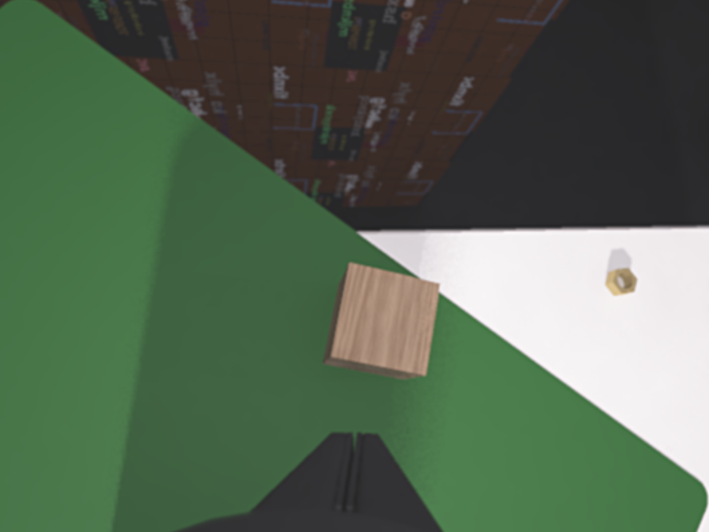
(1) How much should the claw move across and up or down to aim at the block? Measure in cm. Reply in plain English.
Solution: Approximately 0.4 cm to the right and 0.2 cm up.
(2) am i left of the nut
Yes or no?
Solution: Yes
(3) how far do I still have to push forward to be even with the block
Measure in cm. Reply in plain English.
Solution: 7.3 cm from the fingertips.
